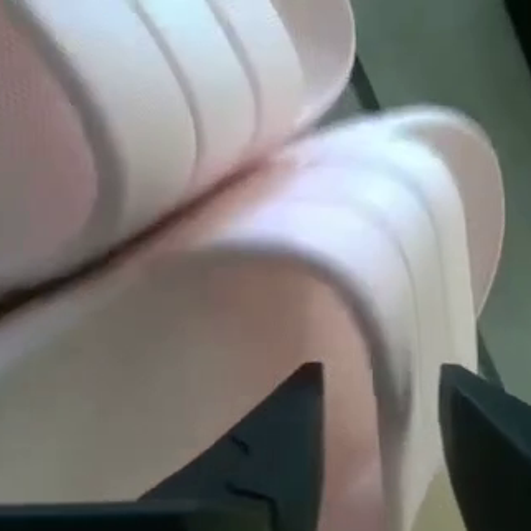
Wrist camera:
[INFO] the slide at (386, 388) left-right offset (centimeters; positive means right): -0.2
